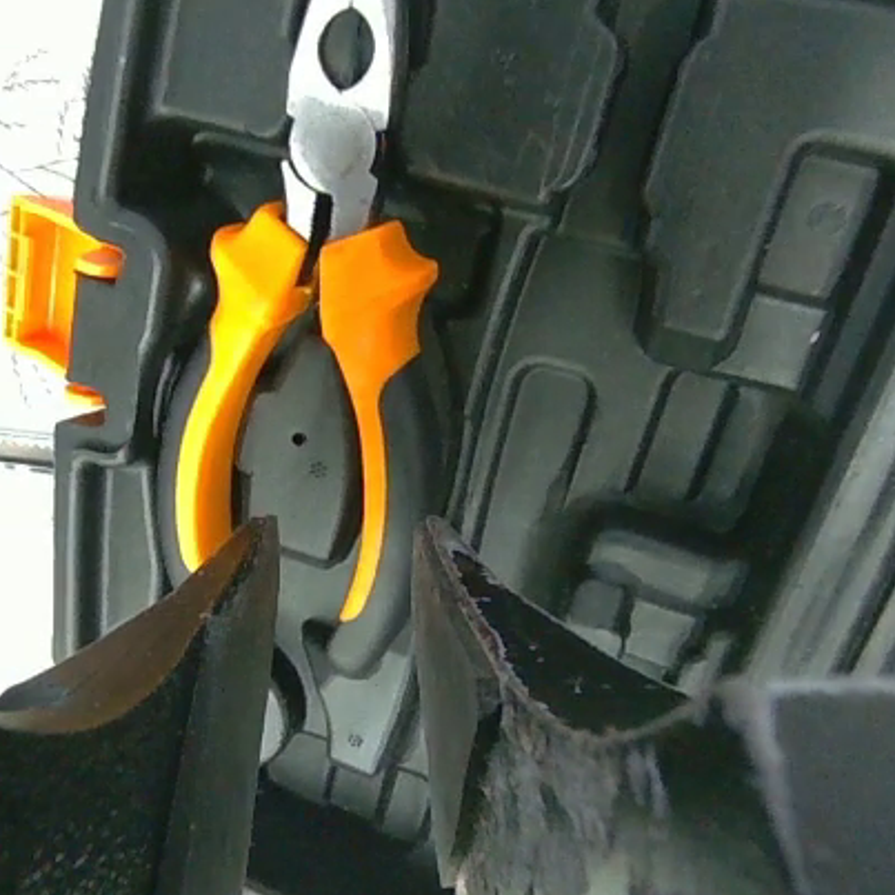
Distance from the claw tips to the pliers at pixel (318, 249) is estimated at 5.1 cm.
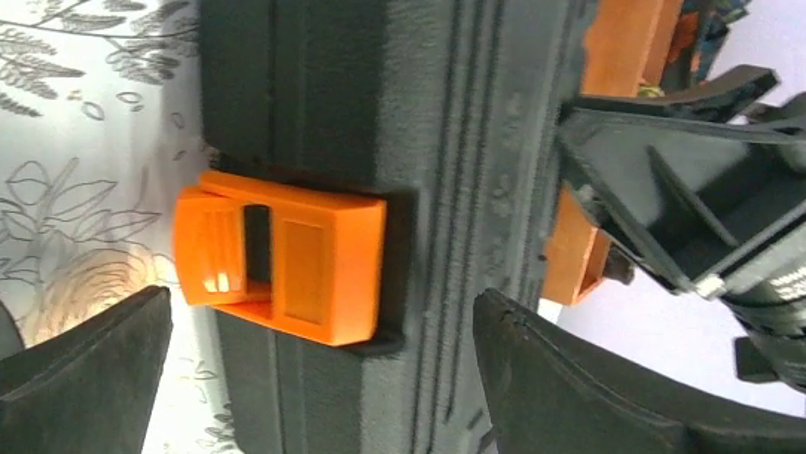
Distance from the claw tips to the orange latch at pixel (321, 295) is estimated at 1.4 cm.
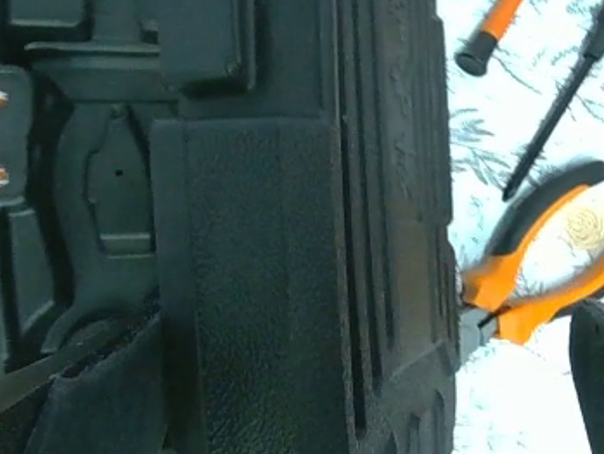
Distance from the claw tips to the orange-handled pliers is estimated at 16.3 cm.
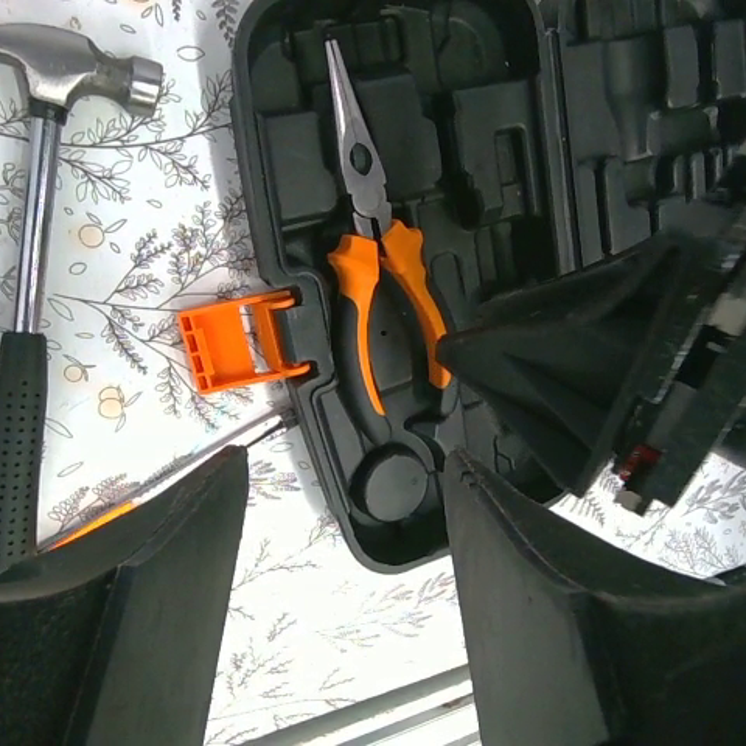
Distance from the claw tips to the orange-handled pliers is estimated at 12.5 cm.
